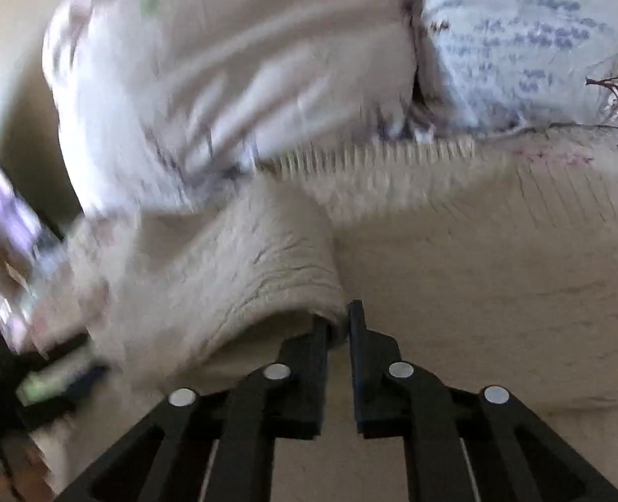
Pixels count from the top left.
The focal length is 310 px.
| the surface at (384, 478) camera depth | 114 mm |
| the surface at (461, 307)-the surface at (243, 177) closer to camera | the surface at (461, 307) |
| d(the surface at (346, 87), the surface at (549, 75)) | 168 mm |
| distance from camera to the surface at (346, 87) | 209 mm |
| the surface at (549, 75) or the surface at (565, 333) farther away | the surface at (549, 75) |
